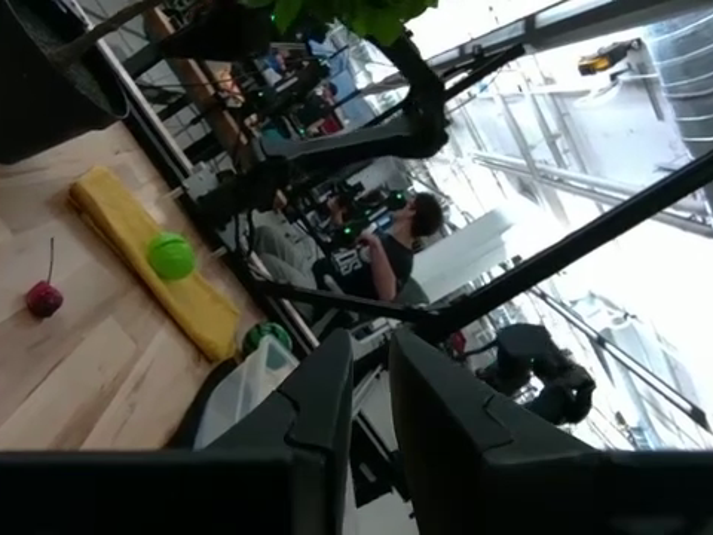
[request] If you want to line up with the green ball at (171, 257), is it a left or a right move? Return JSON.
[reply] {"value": "left"}
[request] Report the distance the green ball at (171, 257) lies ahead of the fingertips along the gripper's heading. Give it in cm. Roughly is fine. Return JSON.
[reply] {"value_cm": 38}
